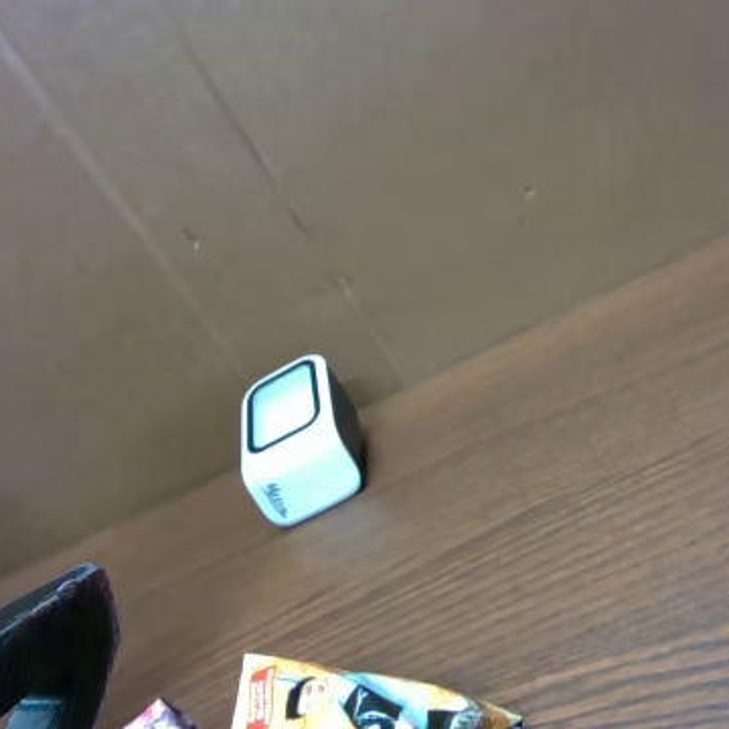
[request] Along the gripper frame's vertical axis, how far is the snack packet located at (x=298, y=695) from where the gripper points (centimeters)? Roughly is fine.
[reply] Down 18 cm
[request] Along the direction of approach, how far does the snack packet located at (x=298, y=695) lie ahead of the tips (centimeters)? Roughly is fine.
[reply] Approx. 13 cm
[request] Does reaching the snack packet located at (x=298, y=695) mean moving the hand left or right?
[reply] Left
